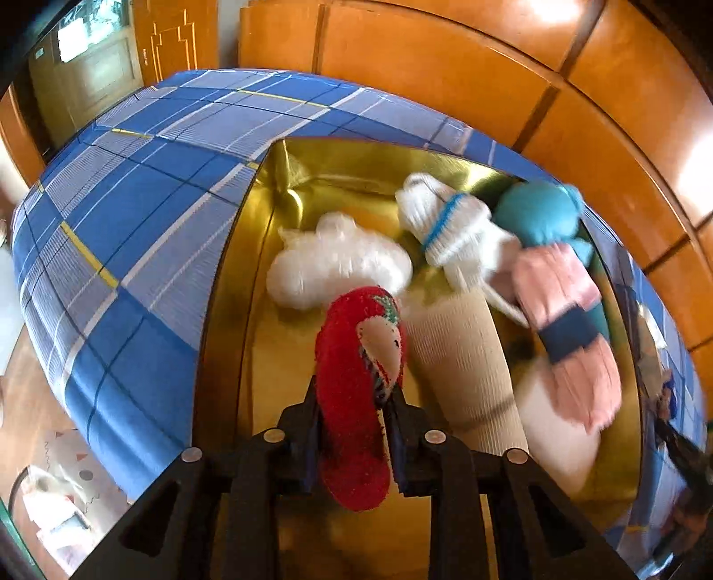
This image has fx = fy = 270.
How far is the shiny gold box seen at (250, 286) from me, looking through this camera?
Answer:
approximately 15.3 cm
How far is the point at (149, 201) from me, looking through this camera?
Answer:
approximately 18.4 cm
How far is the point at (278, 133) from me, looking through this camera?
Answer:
approximately 24.4 cm
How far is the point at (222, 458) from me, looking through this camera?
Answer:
approximately 6.8 cm
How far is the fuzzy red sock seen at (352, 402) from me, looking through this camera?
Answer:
approximately 8.7 cm
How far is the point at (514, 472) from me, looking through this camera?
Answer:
approximately 5.5 cm
